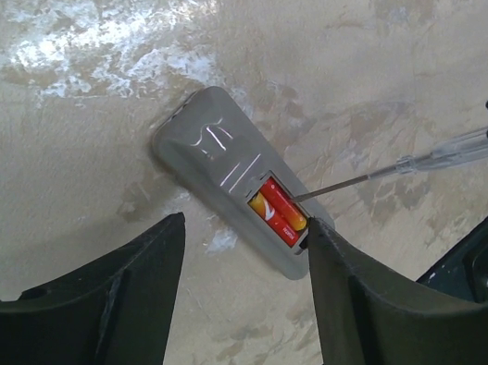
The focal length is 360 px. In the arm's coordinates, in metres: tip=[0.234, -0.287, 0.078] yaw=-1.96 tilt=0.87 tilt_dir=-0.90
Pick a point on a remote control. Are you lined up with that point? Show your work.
Remote control: at (227, 166)
Where the gripper would land if lowered vertically: (192, 196)
Gap right in the picture ~ 0.012 m
Gap up in the picture ~ 0.019 m
Picture right, in the arm's axes = (cos(yaw), sin(yaw)) = (cos(-1.96), sin(-1.96)) = (-0.379, -0.925)
Picture up, in the arm's axes = (-sin(yaw), cos(yaw)) = (0.925, -0.379)
Move = gap right * picture right + gap up * picture up = 0.012 * (-0.379, -0.925) + 0.019 * (0.925, -0.379) = (0.013, -0.018) m
New position = tip + move = (0.234, -0.287) + (0.013, -0.018) = (0.247, -0.305) m
Distance to move = sqrt(0.013**2 + (-0.018)**2) = 0.022 m
Lined up (within 0.02 m)? 0.022 >= 0.02, so no
